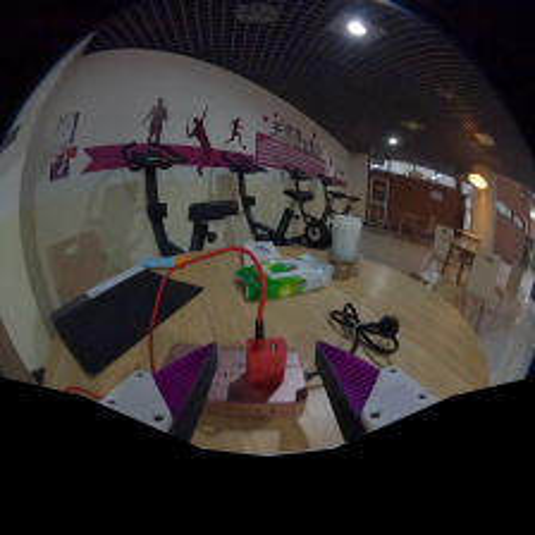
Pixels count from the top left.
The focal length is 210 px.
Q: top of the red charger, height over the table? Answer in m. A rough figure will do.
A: 0.08 metres
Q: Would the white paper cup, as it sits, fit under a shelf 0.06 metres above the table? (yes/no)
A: No
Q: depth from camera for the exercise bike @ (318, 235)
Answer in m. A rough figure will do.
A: 3.20 metres
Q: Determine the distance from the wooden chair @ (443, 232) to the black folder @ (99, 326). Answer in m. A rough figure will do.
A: 3.53 metres
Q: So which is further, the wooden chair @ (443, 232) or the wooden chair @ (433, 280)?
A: The wooden chair @ (443, 232)
